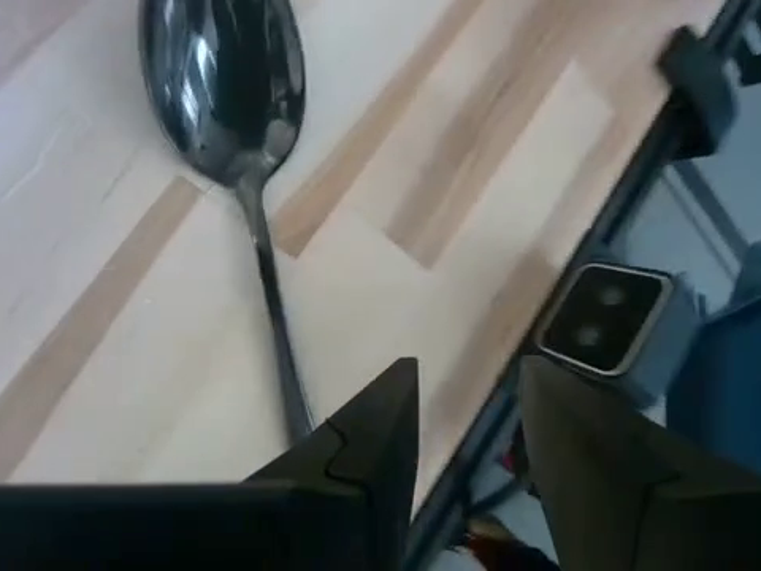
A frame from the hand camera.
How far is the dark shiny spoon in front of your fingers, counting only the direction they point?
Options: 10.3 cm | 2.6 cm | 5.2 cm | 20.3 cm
5.2 cm
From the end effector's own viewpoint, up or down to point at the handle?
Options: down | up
down
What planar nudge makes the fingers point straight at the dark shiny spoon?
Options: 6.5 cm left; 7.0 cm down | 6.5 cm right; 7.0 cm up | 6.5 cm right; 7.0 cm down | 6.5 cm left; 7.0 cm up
6.5 cm left; 7.0 cm up
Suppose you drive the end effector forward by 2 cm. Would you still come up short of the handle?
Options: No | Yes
Yes
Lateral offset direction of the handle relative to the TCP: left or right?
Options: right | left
left
